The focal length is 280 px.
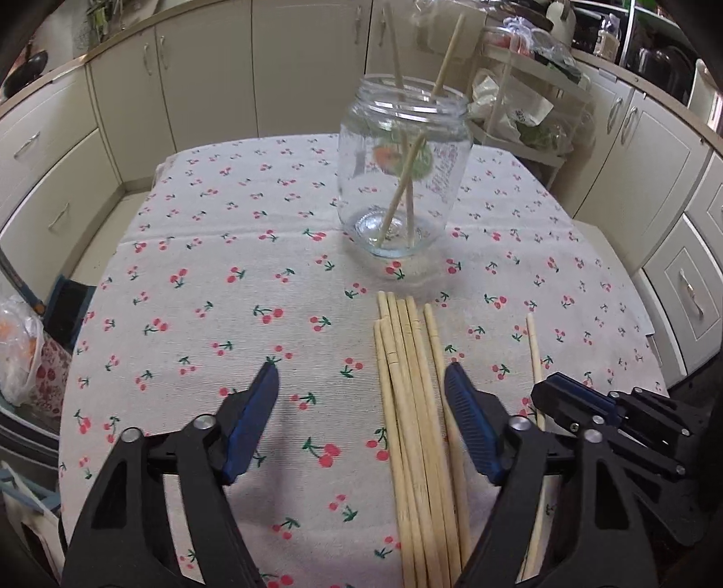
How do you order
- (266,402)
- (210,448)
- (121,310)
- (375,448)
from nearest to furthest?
(210,448), (266,402), (375,448), (121,310)

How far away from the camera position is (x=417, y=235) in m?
0.192

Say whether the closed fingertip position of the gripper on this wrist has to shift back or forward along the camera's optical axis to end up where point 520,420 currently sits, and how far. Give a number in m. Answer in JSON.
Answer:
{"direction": "back", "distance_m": 0.058}

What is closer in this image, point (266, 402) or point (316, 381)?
point (266, 402)

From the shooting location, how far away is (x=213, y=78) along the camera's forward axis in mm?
637

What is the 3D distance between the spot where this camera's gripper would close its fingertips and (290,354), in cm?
4.4

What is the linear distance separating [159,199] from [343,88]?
0.792 meters

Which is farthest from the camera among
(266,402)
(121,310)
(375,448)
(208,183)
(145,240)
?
(208,183)

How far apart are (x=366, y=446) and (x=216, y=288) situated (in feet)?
0.450

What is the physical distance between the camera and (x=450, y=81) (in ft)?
2.216

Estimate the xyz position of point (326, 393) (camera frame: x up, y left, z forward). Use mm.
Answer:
(-52, 17, 140)

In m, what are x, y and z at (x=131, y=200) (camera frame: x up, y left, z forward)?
(0.429, 1.043, 0.901)

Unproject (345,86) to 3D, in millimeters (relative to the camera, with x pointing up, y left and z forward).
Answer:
(687, 47, 735)

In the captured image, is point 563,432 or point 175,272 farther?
point 175,272

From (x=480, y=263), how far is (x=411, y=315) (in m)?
0.083

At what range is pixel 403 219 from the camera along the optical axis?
0.178 meters

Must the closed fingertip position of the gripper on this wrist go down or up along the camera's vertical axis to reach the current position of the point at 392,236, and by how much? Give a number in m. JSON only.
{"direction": "up", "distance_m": 0.074}

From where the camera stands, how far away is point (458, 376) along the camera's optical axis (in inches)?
4.15

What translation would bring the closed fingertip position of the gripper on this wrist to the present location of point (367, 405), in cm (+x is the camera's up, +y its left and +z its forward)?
(-2.3, -0.4, 0.7)

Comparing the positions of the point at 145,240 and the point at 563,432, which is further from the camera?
the point at 145,240

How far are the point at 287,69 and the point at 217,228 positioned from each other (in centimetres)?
82.4

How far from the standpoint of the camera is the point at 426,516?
0.099m

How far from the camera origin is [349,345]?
0.521 ft

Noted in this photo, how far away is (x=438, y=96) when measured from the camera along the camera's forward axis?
0.122m

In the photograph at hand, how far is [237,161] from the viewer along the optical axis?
27.6cm

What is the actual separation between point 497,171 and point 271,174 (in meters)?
0.284

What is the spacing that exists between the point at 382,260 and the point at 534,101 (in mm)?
776
